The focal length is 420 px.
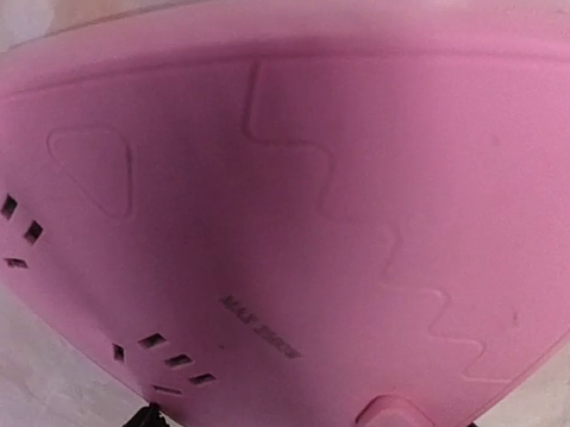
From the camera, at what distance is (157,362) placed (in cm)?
7.8

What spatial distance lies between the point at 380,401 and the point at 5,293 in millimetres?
127

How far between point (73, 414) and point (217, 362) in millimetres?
136

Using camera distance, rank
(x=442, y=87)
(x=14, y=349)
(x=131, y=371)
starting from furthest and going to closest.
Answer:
(x=14, y=349) → (x=131, y=371) → (x=442, y=87)

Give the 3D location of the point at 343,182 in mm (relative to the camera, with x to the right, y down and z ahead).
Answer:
(7, -3, 47)

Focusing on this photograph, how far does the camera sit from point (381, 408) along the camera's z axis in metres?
0.07

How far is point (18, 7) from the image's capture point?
0.251 feet

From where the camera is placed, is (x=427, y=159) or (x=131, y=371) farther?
(x=131, y=371)

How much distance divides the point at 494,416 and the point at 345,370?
0.343 feet

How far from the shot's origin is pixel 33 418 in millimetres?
169

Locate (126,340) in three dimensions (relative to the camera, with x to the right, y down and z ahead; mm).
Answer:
(-31, 25, 75)

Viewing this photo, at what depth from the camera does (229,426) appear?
8.8cm

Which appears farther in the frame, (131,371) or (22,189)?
(131,371)

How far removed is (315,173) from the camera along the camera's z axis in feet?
0.15

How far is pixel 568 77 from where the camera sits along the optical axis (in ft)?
0.12

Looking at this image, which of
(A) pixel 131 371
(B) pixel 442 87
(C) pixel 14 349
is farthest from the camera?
(C) pixel 14 349

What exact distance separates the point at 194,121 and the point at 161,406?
0.243 ft

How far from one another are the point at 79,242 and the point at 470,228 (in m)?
0.06

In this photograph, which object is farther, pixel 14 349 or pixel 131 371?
pixel 14 349

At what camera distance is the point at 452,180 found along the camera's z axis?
45 mm

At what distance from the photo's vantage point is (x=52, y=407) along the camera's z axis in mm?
159

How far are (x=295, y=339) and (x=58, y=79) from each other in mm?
51

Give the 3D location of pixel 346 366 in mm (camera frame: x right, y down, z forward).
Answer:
(10, 25, 66)
